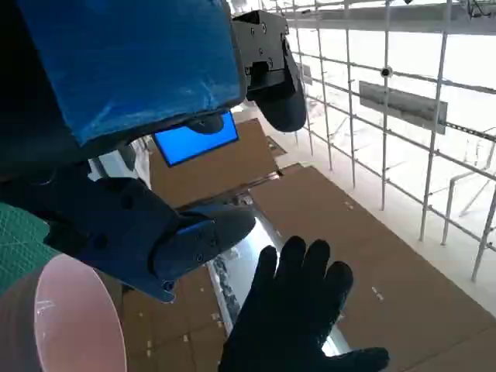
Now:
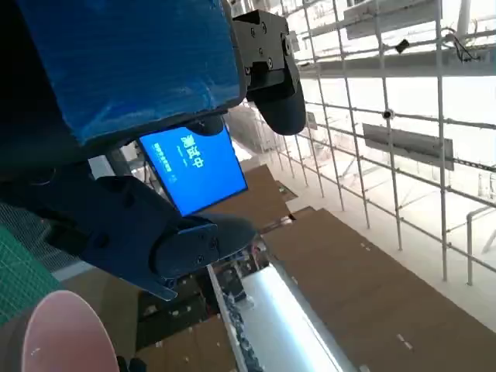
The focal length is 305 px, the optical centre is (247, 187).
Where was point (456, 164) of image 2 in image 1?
[447, 128]
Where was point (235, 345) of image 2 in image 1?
[218, 292]
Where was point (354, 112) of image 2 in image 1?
[352, 68]
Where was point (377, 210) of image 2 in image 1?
[364, 170]
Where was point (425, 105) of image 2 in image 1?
[426, 64]
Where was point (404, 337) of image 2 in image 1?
[377, 289]
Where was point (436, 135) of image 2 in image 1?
[432, 97]
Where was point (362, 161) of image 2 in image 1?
[354, 120]
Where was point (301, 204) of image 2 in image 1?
[289, 160]
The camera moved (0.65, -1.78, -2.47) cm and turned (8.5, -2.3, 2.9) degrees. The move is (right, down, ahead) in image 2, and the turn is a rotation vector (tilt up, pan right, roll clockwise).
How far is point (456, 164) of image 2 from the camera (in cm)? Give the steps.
In image 1: (447, 128)
Lens distortion: small
Without the rotation = (447, 128) rotated by (-8.5, 2.3, -2.9) degrees = (459, 163)
Parallax in x = 459 - 456 = 3 px, too small to triangulate
Estimated depth ≈ 267.4 cm
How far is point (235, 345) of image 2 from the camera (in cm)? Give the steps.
In image 1: (218, 292)
Lens distortion: small
Without the rotation = (218, 292) rotated by (-8.5, 2.3, -2.9) degrees = (236, 346)
Parallax in x = 236 - 235 = 1 px, too small to triangulate
Estimated depth ≈ 232.1 cm
